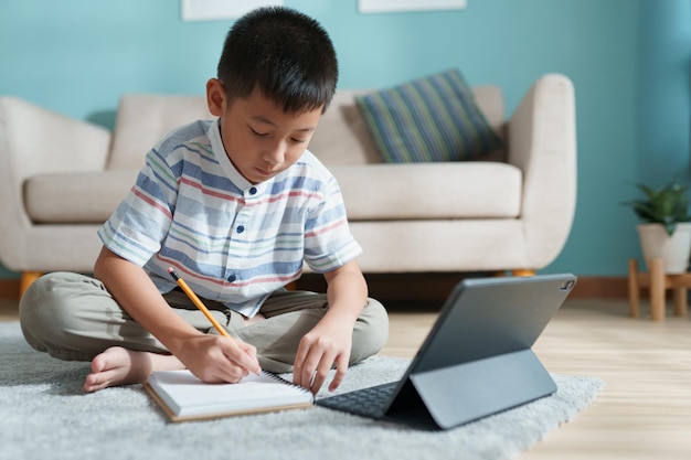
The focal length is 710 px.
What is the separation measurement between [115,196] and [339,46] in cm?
104

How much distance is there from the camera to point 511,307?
0.73m

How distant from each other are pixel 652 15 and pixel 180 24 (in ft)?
5.31

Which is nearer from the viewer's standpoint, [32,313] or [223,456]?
[223,456]

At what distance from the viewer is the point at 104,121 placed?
102 inches

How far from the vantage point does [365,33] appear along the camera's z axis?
2.51m

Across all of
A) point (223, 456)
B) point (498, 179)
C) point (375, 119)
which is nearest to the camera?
point (223, 456)

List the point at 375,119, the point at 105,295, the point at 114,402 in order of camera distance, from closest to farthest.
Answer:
the point at 114,402
the point at 105,295
the point at 375,119

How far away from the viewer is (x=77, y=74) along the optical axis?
102 inches

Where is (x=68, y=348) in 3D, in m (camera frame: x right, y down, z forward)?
(-0.36, 0.16, 0.94)

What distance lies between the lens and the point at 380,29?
8.21 feet

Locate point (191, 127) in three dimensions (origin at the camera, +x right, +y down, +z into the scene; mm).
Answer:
(-217, -145, 1007)

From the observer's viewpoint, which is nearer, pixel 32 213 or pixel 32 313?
pixel 32 313

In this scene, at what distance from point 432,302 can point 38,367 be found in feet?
4.82

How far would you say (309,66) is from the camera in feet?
2.87

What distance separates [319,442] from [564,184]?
1390mm

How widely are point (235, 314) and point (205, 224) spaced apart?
0.14 m

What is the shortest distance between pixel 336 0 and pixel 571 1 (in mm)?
802

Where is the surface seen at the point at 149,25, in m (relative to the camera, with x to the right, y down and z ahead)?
(-0.71, -0.74, 2.57)

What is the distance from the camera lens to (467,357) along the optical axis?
0.74 metres

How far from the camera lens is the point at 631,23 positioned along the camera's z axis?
2383mm

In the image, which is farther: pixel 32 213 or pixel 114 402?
pixel 32 213

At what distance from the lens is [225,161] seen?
0.95 meters
